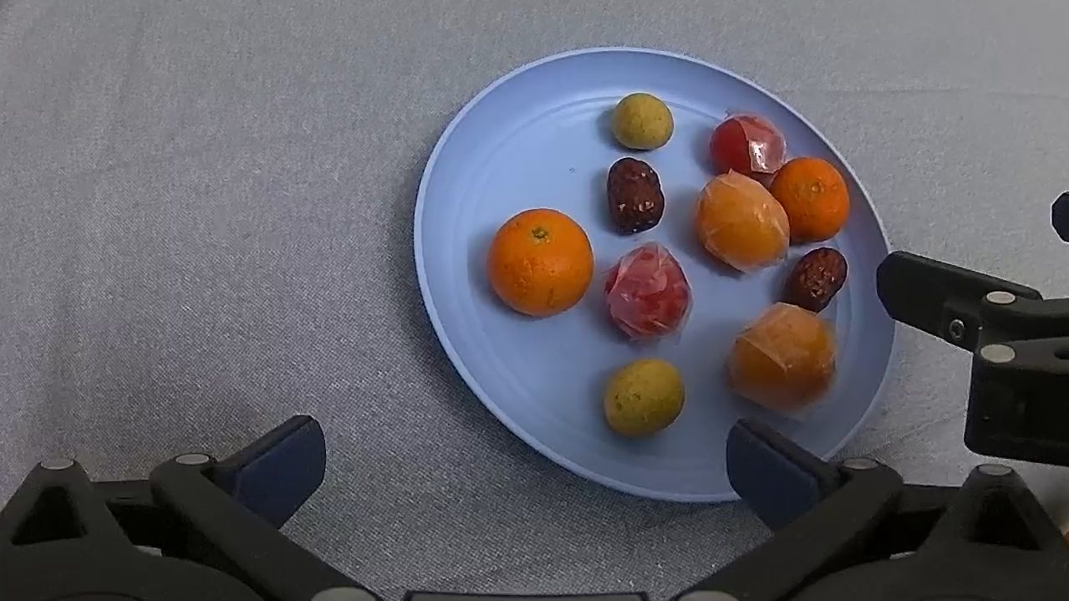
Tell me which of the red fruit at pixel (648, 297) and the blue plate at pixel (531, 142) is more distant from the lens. The blue plate, I'd say.
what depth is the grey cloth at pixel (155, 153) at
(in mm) The grey cloth at pixel (155, 153) sits about 246 millimeters away.
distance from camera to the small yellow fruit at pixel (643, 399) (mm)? Looks like 202 millimeters.
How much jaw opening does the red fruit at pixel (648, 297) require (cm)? About 3.0 centimeters, judging by the image.
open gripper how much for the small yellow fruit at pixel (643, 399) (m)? About 0.028 meters, judging by the image.
